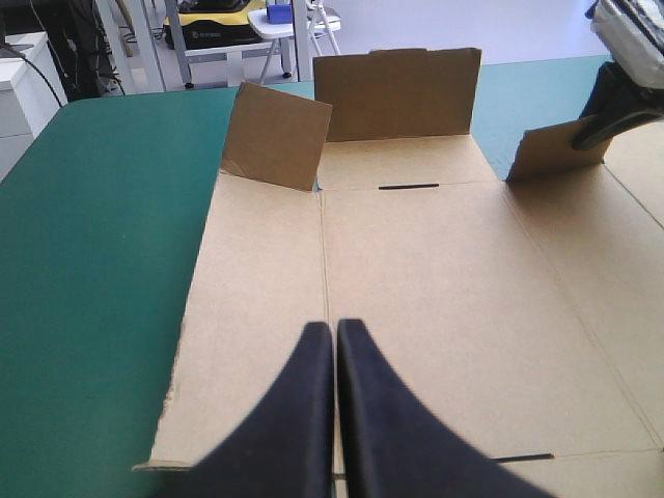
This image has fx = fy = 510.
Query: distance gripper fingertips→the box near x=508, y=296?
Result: 11.6 in from the fingertips.
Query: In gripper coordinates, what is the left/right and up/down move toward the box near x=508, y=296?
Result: It's 5.3 in to the right and 4.5 in down.
